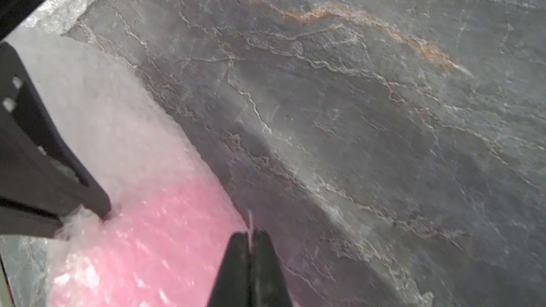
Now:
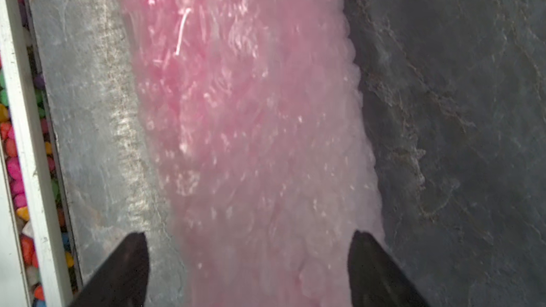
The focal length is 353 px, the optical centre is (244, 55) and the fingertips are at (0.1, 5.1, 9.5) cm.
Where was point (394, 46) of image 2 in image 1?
[337, 197]
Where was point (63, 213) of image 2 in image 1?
out of view
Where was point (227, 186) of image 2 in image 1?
out of view
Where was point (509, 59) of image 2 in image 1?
[448, 143]
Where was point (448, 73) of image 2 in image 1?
[401, 192]
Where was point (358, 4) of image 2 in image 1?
[287, 178]
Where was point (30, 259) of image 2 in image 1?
out of view
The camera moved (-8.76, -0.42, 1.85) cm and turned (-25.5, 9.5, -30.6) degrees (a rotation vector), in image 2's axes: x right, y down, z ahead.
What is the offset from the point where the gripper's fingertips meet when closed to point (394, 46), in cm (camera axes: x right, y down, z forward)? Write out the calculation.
Match in image 1: (337, 197)
Lens distortion: small
With the camera's turn undone = (337, 197) rotated by (25.5, -9.5, 30.6) degrees = (236, 48)
Parallax in x = 236 - 394 = -158 px
Pixels from centre = 236 - 244 = -8 px
Depth = (focal length * move right - pixels from centre * move ahead) / parallax = (353 * (-8.76) - (-8) * 1.85) / (-158) = (-3092.28 - (-14.8)) / (-158) = -3077.48 / (-158) = 19.5 cm
Right of the camera = (x - centre x) * depth / focal length = (394 - 244) * 19.5 / 353 = 8.3 cm
Down from the camera = (y - centre y) * depth / focal length = (46 - 55) * 19.5 / 353 = -0.5 cm
Offset = (right, down, depth) - fingertips = (8.3, -0.5, 19.5) - (0.1, 5.1, 9.5) = (8.2, -5.6, 10.0) cm
Between the fingers? no
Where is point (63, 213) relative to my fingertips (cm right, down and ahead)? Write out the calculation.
Match in image 1: out of view, so can't triangulate
Depth: about 19.5 cm
Right of the camera: about -10.1 cm
Down from the camera: about 8.1 cm
Offset = (right, down, depth) - fingertips = (-10.1, 8.1, 19.5) - (0.1, 5.1, 9.5) = (-10.2, 3.0, 10.0) cm
Between the fingers? no
